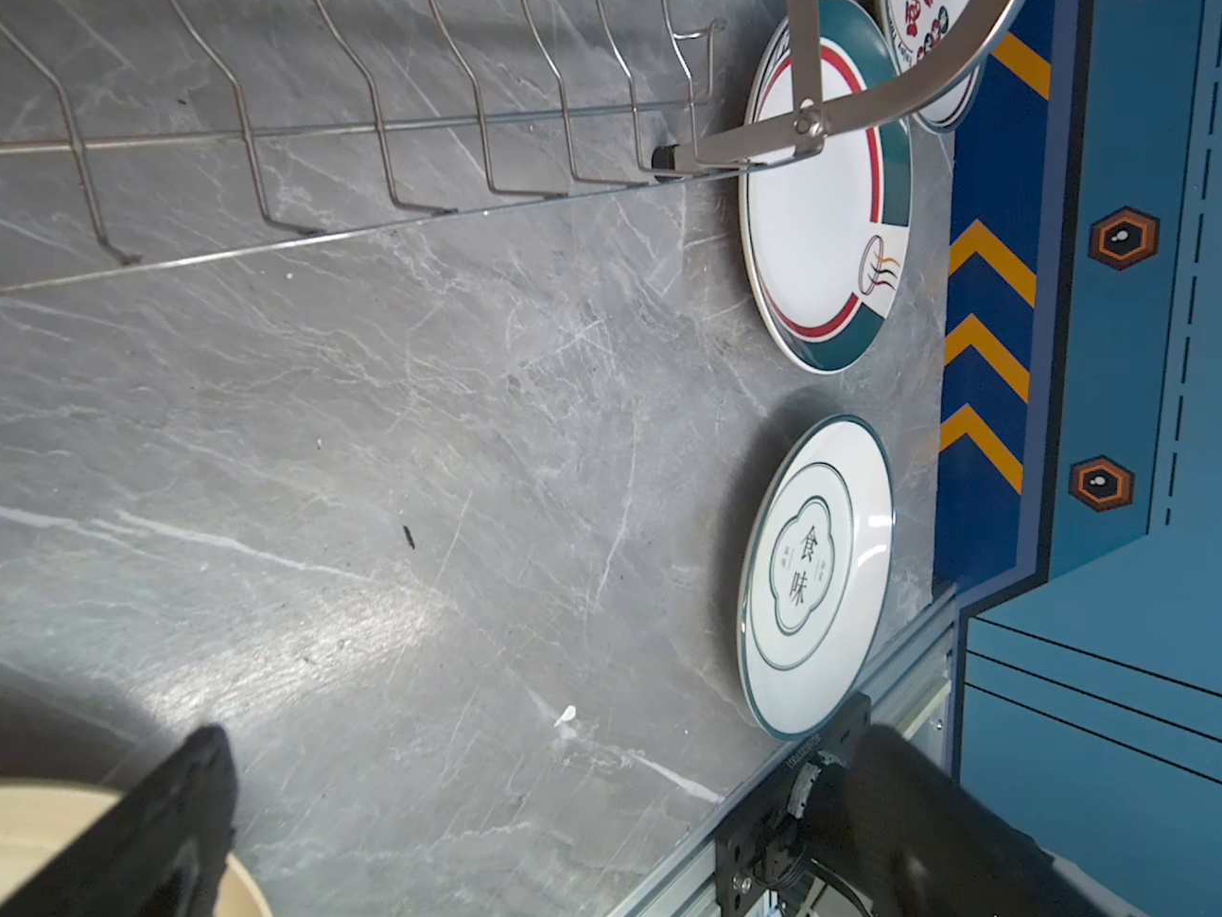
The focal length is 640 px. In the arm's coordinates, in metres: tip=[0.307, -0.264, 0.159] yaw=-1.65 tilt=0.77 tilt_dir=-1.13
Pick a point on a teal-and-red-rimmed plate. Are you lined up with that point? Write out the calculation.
Teal-and-red-rimmed plate: at (826, 212)
Where the gripper would land, going straight down: (246, 530)
Offset right in the picture ≈ 0.350 m
Offset up in the picture ≈ 0.128 m
Picture right, in the arm's axes = (cos(yaw), sin(yaw)) = (cos(-1.65), sin(-1.65)) = (-0.079, -0.997)
Picture up, in the arm's axes = (-sin(yaw), cos(yaw)) = (0.997, -0.079)
Move = offset right · picture right + offset up · picture up = 0.350 · (-0.079, -0.997) + 0.128 · (0.997, -0.079) = (0.100, -0.359) m
Target = tip + move = (0.307, -0.264) + (0.100, -0.359) = (0.407, -0.623) m
Length of the move = √(0.100² + (-0.359)²) = 0.373 m
Lined up (within 0.02 m)? 0.373 ≥ 0.02, so no
